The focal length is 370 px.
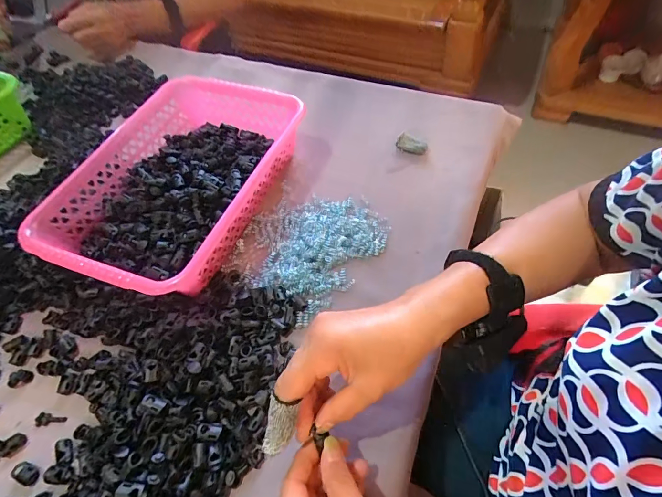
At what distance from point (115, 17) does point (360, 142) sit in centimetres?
61.1

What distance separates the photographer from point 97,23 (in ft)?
2.45

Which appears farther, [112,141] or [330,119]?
[330,119]

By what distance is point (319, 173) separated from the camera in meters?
0.51

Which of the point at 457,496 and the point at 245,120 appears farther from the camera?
the point at 245,120

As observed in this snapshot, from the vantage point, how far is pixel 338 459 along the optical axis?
0.27 m

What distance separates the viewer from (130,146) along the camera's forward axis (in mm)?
495

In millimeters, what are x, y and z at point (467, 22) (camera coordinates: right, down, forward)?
(404, -667, 1055)

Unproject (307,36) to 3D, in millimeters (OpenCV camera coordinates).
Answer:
(-89, -814, 1408)

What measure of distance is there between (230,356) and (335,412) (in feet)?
0.44

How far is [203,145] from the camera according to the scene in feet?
1.69

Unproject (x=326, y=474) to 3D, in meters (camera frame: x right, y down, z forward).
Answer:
(-0.003, 0.161, 0.261)

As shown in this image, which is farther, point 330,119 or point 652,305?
point 330,119

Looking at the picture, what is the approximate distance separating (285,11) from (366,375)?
1430mm

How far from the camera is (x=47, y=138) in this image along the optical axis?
1.992ft

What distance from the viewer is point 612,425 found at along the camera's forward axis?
0.665 feet

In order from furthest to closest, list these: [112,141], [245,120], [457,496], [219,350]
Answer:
[245,120]
[112,141]
[457,496]
[219,350]

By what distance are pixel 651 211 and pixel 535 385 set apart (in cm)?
19.5

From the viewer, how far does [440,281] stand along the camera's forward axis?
297 millimetres

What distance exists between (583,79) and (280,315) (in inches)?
53.56

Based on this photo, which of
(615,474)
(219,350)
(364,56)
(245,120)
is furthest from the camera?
(364,56)

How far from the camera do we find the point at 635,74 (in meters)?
1.25

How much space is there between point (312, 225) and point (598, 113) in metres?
1.42
